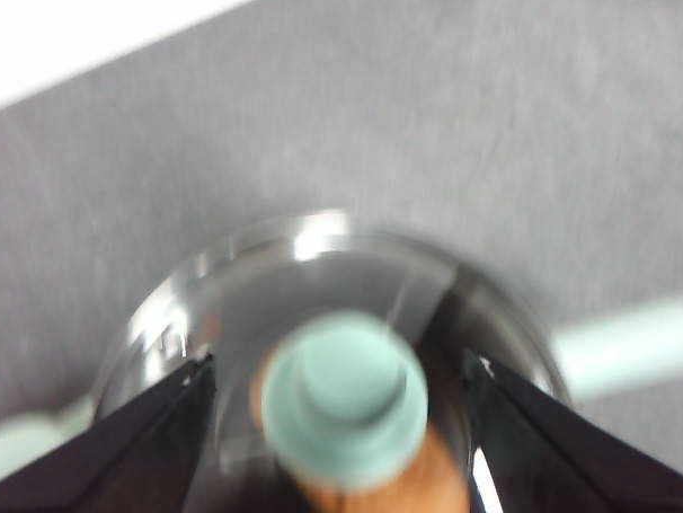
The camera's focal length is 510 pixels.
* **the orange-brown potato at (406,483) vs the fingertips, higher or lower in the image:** Lower
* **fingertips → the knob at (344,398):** 1.5cm
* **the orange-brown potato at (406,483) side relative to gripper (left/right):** Right
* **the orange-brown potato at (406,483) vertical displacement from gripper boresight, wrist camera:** Down by 6.5cm
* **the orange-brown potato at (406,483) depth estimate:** 17.2cm
